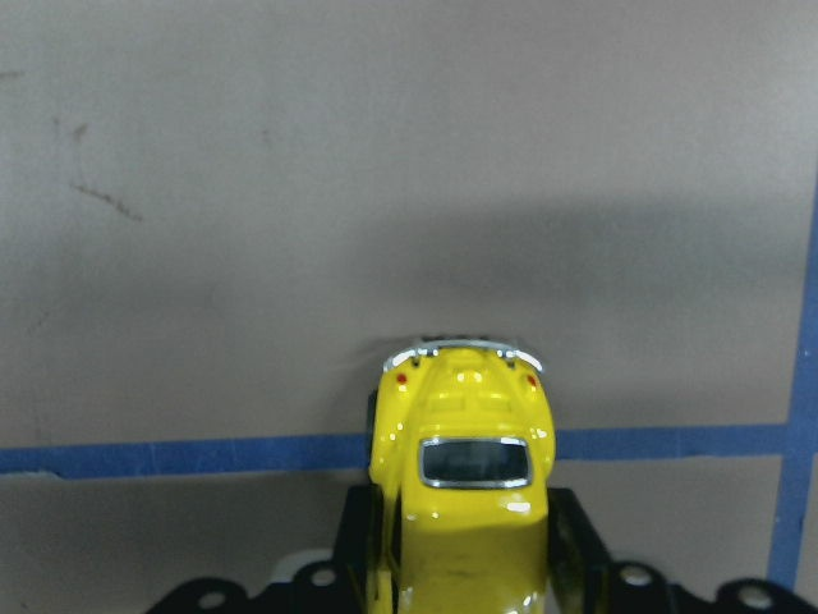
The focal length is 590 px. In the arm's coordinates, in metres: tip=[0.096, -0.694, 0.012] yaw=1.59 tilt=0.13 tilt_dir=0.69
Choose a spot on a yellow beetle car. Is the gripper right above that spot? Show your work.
Yellow beetle car: at (462, 461)
Where the gripper would land: (458, 521)
Offset right in the image ~ -0.002 m
Offset up in the image ~ 0.028 m
Image right, in the arm's axes = (cos(yaw), sin(yaw)) = (cos(1.59), sin(1.59)) = (-0.019, 1.000)
Image up, in the arm's axes = (-sin(yaw), cos(yaw)) = (-1.000, -0.019)
Move = offset right * image right + offset up * image up = -0.002 * (-0.019, 1.000) + 0.028 * (-1.000, -0.019) = (-0.028, -0.003) m
Target = tip + move = (0.096, -0.694) + (-0.028, -0.003) = (0.068, -0.697) m
Length of the move = sqrt((-0.028)**2 + (-0.003)**2) = 0.028 m
Lined up (within 0.02 m)? 0.028 >= 0.02, so no
